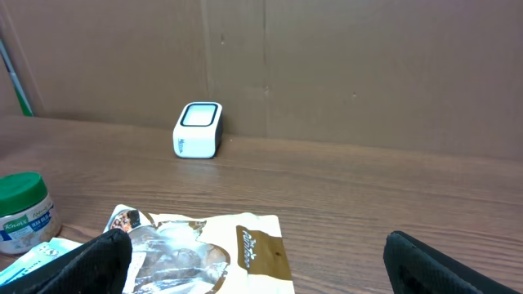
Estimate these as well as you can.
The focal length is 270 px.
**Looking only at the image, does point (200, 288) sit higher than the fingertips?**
no

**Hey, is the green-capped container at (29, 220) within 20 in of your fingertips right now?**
yes

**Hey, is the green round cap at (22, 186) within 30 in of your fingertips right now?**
yes

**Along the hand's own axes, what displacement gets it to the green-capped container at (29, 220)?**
11.1 in to the left, then 5.7 in down, then 7.1 in forward

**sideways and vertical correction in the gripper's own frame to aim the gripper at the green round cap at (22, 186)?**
11.4 in to the left, then 4.2 in down

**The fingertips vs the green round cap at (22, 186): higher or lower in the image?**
lower

